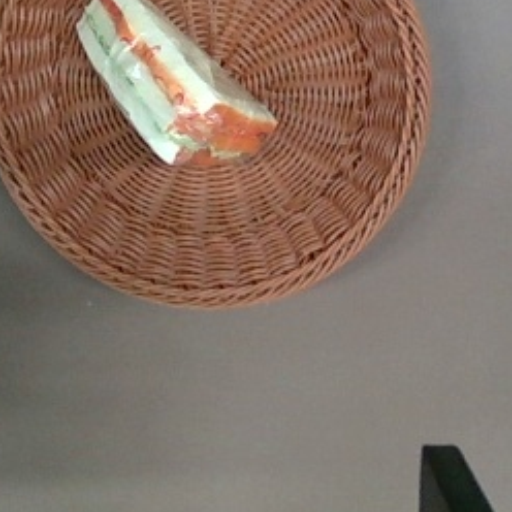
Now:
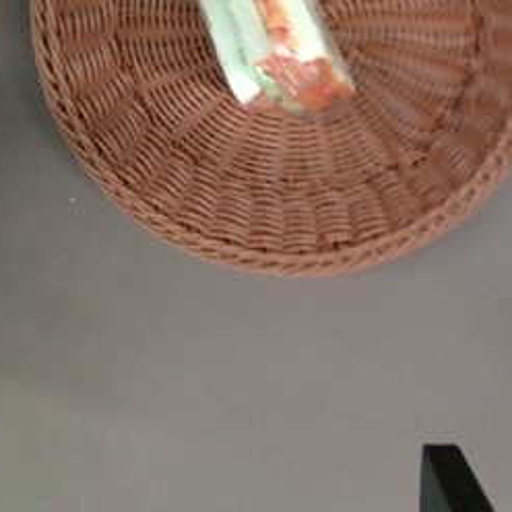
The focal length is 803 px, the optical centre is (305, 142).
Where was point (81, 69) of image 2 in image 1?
[52, 191]
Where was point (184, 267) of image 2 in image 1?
[204, 326]
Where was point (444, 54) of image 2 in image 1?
[340, 66]
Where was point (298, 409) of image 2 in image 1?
[349, 415]
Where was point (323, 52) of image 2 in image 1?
[219, 100]
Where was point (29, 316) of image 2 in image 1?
[92, 418]
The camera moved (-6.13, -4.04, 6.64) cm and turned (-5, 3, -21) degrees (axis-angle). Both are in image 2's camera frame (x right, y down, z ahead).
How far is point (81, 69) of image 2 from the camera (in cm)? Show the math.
In image 1: (52, 191)
Lens distortion: small
Without the rotation = (52, 191) rotated by (5, -3, 21) degrees = (17, 19)
Parallax in x = 17 − 81 = -64 px
Pixels from centre = 17 − 305 = -288 px
Depth = (focal length × move right − pixels from centre × move ahead) / parallax = (803 × (-6.13) − (-288) × 6.64) / (-64) = (-4922.39 − (-1912.32)) / (-64) = -3010.07 / (-64) = 47.0 cm
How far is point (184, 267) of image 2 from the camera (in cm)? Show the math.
In image 1: (204, 326)
Lens distortion: small
Without the rotation = (204, 326) rotated by (5, -3, 21) degrees = (117, 201)
Parallax in x = 117 − 184 = -67 px
Pixels from centre = 117 − 305 = -188 px
Depth = (focal length × move right − pixels from centre × move ahead) / parallax = (803 × (-6.13) − (-188) × 6.64) / (-67) = (-4922.39 − (-1248.32)) / (-67) = -3674.07 / (-67) = 54.8 cm
